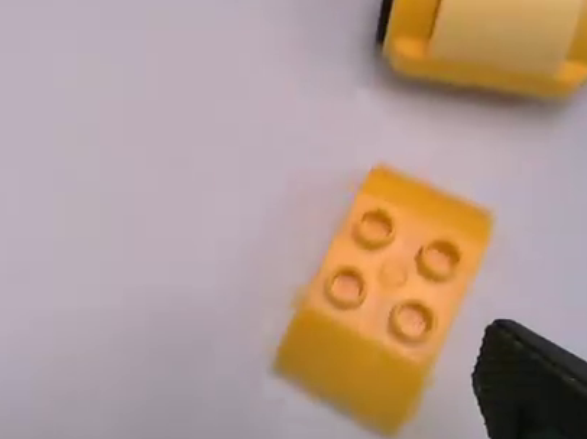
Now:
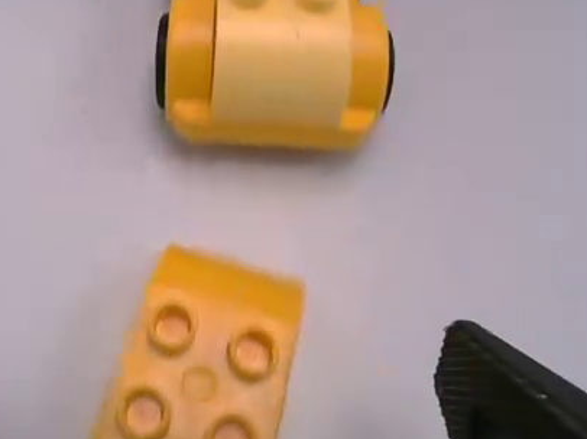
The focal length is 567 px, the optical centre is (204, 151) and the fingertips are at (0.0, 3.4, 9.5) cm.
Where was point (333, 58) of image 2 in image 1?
[560, 12]
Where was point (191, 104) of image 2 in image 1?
[411, 43]
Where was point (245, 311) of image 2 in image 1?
[438, 225]
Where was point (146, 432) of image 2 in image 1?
[346, 300]
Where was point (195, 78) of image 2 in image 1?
[418, 19]
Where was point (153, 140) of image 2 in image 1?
[365, 73]
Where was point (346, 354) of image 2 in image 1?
[524, 280]
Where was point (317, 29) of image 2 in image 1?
out of view
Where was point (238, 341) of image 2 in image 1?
[429, 247]
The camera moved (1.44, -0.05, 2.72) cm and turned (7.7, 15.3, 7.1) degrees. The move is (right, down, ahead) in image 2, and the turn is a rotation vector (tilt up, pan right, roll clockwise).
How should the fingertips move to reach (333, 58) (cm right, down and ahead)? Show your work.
Same point in image 1: (560, 12)
Lens distortion: small, but the point shifts too little to triangulate reliably
Estimated depth ≈ 13.5 cm
Right of the camera = (x − centre x) × depth ÷ focal length = (333 − 204) × 13.5 ÷ 567 = 3.1 cm
Down from the camera = (y − centre y) × depth ÷ focal length = (58 − 151) × 13.5 ÷ 567 = -2.2 cm
Offset = (right, down, depth) − fingertips = (3.1, -2.2, 13.5) − (0.0, 3.4, 9.5) = (3.1, -5.6, 4.0) cm
Between the fingers? no
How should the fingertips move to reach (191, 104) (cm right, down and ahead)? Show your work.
Same point in image 1: (411, 43)
Lens distortion: small
Corrected for the turn = (411, 43) rotated by (-7.7, -15.3, -7.1) degrees = (240, 111)
Disparity in x = 240 − 191 = 49 px
Pixels from centre = 240 − 204 = 36 px
Depth = (focal length × move right − pixels from centre × move ahead) ÷ disparity = (567 × 1.44 − 36 × 2.72) ÷ 49 = (816.48 − 97.92) ÷ 49 = 718.56 ÷ 49 = 14.7 cm
Right of the camera = (x − centre x) × depth ÷ focal length = (191 − 204) × 14.7 ÷ 567 = -0.3 cm
Down from the camera = (y − centre y) × depth ÷ focal length = (104 − 151) × 14.7 ÷ 567 = -1.2 cm
Offset = (right, down, depth) − fingertips = (-0.3, -1.2, 14.7) − (0.0, 3.4, 9.5) = (-0.3, -4.6, 5.2) cm
Between the fingers? no
